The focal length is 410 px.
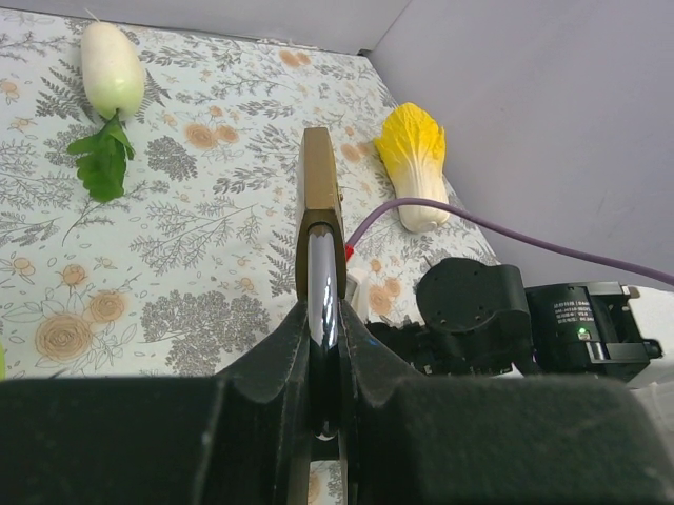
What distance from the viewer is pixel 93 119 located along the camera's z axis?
0.439m

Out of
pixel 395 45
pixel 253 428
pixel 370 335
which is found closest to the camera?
pixel 253 428

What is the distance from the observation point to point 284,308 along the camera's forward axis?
1.538 feet

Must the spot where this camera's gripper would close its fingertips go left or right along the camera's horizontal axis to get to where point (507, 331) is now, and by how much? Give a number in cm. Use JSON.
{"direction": "right", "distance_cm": 12.1}

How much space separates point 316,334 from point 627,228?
78.9cm

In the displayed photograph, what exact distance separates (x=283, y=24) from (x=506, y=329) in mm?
662

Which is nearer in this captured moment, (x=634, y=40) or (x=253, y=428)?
(x=253, y=428)

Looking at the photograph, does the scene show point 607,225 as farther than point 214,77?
Yes

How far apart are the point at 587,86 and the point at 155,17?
2.255 feet

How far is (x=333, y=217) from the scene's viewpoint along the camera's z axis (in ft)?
0.402

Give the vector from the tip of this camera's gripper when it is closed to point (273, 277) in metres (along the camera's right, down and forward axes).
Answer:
(-0.063, 0.006, 0.331)

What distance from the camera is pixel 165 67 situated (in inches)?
21.09

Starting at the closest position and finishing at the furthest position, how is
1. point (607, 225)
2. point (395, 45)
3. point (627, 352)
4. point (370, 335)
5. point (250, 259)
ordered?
point (370, 335) < point (627, 352) < point (250, 259) < point (607, 225) < point (395, 45)

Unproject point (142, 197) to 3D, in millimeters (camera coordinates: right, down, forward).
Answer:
(-195, -62, 430)

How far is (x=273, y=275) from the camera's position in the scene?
481 millimetres

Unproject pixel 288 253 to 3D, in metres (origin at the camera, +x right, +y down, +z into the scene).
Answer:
(-0.050, -0.004, 0.510)

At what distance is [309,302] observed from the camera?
110mm

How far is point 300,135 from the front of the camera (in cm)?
63.3

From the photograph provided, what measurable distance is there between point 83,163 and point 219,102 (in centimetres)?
21.8

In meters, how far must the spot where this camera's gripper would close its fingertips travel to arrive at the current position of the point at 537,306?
0.233

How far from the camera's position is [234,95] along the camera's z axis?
1.926ft

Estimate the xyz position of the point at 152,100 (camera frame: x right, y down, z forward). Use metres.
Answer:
(-0.214, -0.189, 0.498)

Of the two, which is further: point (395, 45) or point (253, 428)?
point (395, 45)

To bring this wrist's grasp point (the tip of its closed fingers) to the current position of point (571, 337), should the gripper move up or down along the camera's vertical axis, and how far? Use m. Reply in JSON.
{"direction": "down", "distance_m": 0.039}

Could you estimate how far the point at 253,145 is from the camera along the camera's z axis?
0.562 metres

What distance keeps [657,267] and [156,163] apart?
2.585 ft
